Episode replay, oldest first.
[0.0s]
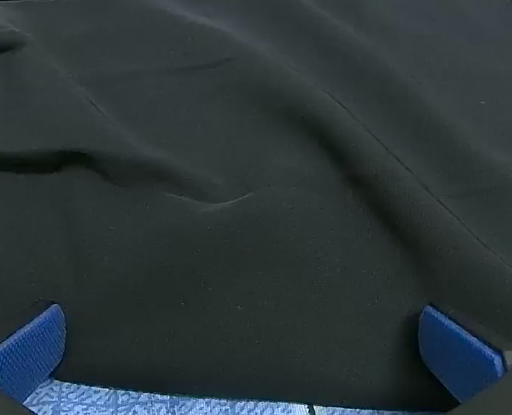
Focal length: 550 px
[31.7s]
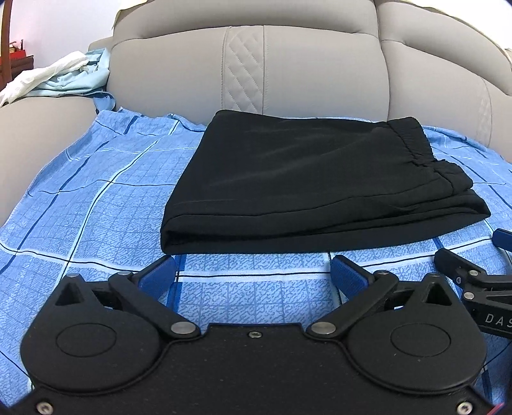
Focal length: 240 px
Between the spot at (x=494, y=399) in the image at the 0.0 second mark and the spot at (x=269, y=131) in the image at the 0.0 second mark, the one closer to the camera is the spot at (x=494, y=399) in the image at the 0.0 second mark.
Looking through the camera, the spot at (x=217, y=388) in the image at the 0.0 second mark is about 13.2 cm away.
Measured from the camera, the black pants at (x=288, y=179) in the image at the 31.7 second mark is 20.9 cm away.
